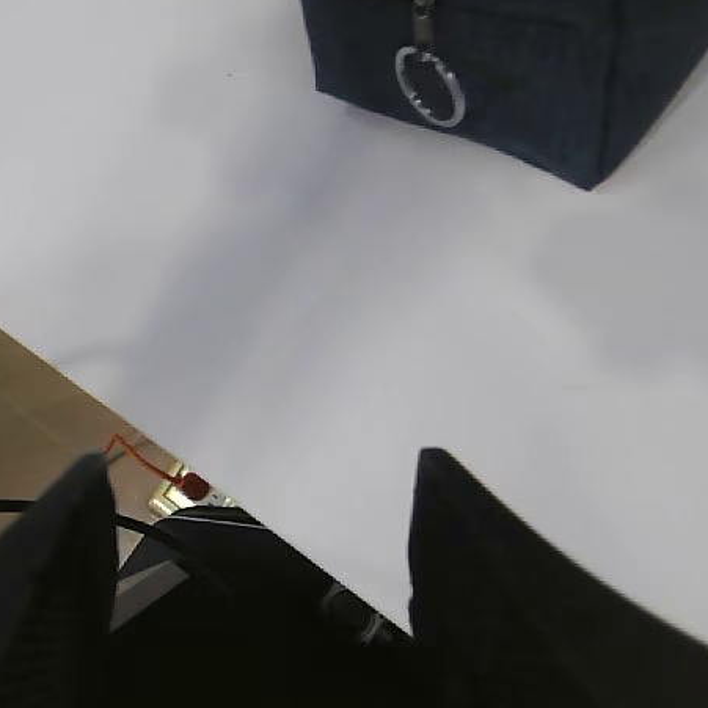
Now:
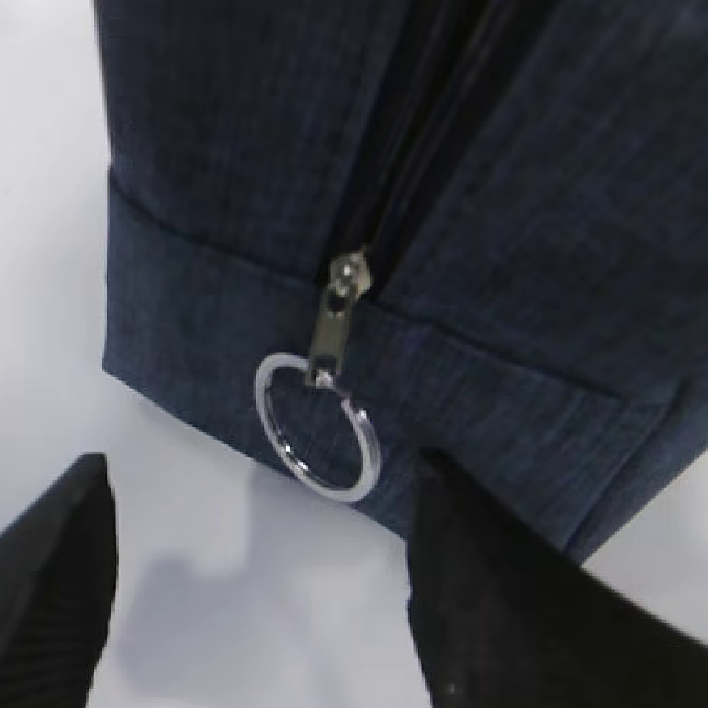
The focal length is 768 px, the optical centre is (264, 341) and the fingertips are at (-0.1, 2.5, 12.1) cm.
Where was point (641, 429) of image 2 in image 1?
[601, 45]
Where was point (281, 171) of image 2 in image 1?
out of view
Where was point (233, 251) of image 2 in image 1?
out of view
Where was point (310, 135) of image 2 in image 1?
out of view
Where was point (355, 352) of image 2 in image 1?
[439, 35]
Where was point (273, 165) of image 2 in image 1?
out of view
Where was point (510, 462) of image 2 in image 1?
[540, 79]
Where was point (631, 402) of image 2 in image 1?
[586, 29]
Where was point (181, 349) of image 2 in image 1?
[353, 59]
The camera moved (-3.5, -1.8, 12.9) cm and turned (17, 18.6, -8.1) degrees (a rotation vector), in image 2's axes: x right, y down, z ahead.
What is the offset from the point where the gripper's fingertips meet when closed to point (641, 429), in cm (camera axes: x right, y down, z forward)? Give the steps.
In image 1: (601, 45)
Lens distortion: small
Corrected for the turn = (601, 45) rotated by (-17, -18.6, 8.1) degrees = (339, 327)
Shift in x = 339 − 641 = -302 px
Pixels from centre = 339 − 264 = 75 px
Depth = (focal length × move right − pixels from centre × move ahead) / shift = (768 × (-3.5) − 75 × 12.9) / (-302) = (-2688 − 967.5) / (-302) = -3655.5 / (-302) = 12.1 cm
Right of the camera = (x − centre x) × depth / focal length = (641 − 264) × 12.1 / 768 = 5.9 cm
Down from the camera = (y − centre y) × depth / focal length = (429 − 341) × 12.1 / 768 = 1.4 cm
Offset = (right, down, depth) − fingertips = (5.9, 1.4, 12.1) − (-0.1, 2.5, 12.1) = (6.0, -1.1, 0.0) cm
Is that point where the fingertips would close? no
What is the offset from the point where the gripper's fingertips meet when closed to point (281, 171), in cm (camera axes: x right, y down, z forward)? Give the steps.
In image 1: out of view, so can't triangulate
Depth ≈ 10.7 cm
Right of the camera = (x − centre x) × depth / focal length = (281 − 264) × 10.7 / 768 = 0.2 cm
Down from the camera = (y − centre y) × depth / focal length = (171 − 341) × 10.7 / 768 = -2.4 cm
Offset = (right, down, depth) − fingertips = (0.2, -2.4, 10.7) − (-0.1, 2.5, 12.1) = (0.3, -4.9, -1.4) cm
Is that point where the fingertips would close? no
